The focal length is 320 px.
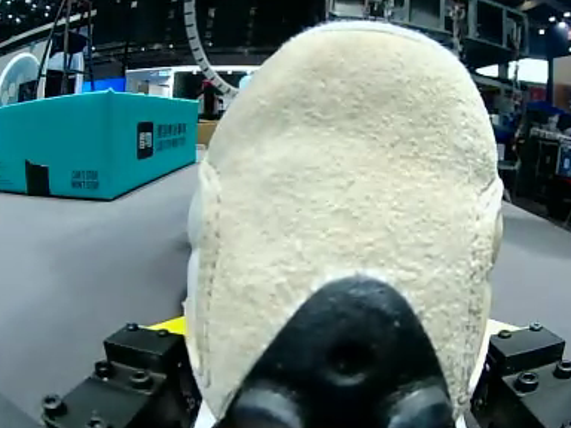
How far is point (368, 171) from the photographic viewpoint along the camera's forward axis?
55 mm

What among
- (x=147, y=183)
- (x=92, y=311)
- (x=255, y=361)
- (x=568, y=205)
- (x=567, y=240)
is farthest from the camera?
(x=568, y=205)

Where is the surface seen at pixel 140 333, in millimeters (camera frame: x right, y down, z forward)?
(-42, 33, 77)

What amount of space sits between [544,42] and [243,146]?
15.461 feet

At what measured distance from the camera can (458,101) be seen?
0.054 m

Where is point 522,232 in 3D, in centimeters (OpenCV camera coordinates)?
(27.8, 2.6, 29.7)

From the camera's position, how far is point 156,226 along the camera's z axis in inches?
11.76

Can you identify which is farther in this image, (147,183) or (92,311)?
(147,183)

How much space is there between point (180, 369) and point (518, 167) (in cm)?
299.9

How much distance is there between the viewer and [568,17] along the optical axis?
2044 millimetres

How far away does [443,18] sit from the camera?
1.904m

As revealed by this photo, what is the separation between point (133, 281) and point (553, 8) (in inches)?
183.28

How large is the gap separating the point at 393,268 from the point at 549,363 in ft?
0.191

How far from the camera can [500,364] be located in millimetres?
59

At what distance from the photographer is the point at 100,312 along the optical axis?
15.6cm

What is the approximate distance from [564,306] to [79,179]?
53.4 cm

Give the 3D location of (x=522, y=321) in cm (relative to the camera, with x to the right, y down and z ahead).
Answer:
(13.9, 6.9, 14.2)

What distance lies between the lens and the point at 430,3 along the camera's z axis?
187.5 cm

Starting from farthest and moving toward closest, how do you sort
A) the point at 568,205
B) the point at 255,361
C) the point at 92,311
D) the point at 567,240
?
1. the point at 568,205
2. the point at 567,240
3. the point at 92,311
4. the point at 255,361

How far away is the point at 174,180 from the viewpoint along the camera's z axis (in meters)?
0.518

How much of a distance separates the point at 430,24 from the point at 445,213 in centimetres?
261.8

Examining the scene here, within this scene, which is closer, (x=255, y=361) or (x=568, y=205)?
(x=255, y=361)
